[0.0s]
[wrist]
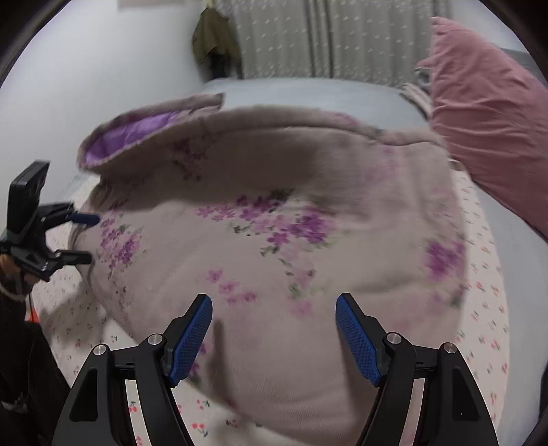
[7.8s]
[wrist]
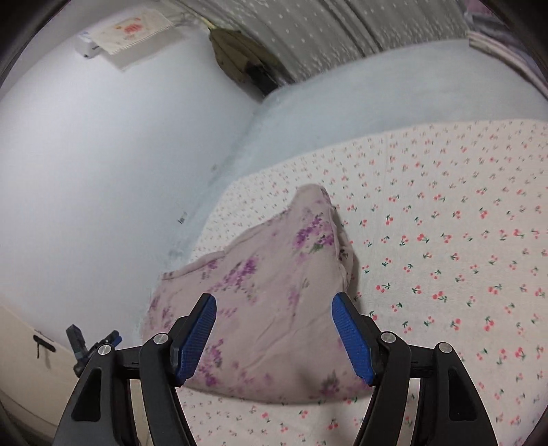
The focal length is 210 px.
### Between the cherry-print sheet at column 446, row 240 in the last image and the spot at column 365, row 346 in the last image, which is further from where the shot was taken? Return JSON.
{"estimate": "cherry-print sheet at column 446, row 240 in the last image"}

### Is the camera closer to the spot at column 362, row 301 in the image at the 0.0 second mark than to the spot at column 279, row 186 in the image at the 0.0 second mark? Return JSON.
{"estimate": true}

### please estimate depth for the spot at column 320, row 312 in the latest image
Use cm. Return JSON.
{"estimate_cm": 20.4}

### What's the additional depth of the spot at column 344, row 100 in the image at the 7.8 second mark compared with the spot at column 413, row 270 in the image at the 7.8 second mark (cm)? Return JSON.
{"estimate_cm": 43.1}

